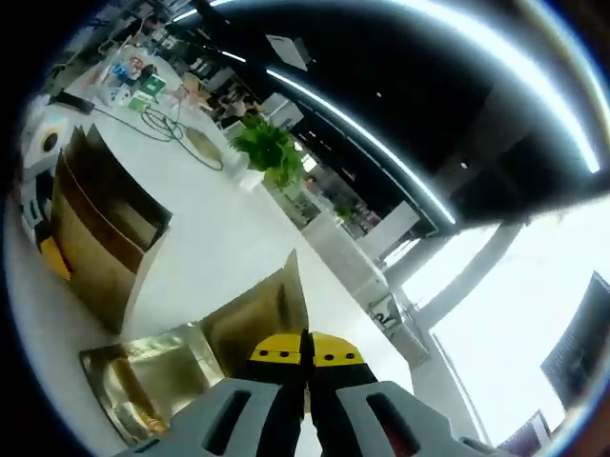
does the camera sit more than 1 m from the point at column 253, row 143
no

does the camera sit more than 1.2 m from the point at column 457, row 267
yes

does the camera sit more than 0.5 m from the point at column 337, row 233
yes

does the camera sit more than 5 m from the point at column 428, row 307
no

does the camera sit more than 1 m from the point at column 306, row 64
yes

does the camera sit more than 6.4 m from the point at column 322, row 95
no

